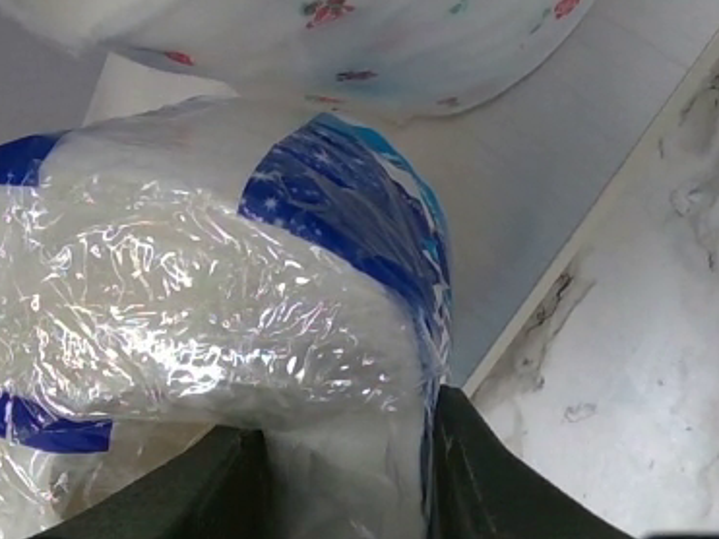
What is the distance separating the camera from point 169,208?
115 mm

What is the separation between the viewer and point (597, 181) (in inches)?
8.00

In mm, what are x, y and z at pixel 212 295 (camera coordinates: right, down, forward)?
(-22, 4, 115)

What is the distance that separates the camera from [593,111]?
7.97 inches

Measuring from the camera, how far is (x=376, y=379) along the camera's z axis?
0.113 metres

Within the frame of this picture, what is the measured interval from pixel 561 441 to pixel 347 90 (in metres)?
0.168

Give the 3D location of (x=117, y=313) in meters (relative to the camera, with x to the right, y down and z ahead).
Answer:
(-0.037, 0.007, 0.118)

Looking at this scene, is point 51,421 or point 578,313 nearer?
point 51,421

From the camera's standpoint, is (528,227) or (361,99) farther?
(528,227)

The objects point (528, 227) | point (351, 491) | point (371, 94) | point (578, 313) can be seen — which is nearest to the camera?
point (351, 491)

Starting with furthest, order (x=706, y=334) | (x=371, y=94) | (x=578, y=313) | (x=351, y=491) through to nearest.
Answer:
(x=578, y=313) > (x=706, y=334) > (x=371, y=94) > (x=351, y=491)

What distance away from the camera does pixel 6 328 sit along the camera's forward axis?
0.399ft

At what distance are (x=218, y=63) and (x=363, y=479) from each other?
84 mm

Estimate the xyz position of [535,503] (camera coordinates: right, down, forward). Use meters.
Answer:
(0.020, 0.027, 0.086)

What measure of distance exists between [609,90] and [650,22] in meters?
0.019

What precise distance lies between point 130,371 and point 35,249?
0.080ft

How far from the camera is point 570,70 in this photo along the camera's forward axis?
0.205 metres

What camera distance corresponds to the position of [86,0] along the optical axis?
138 millimetres

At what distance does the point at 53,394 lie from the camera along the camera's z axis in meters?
0.120

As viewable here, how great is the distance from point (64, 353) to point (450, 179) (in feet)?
0.450

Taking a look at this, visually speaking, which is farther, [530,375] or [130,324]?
[530,375]

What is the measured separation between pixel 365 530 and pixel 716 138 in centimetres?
19.1

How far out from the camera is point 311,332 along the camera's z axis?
113mm
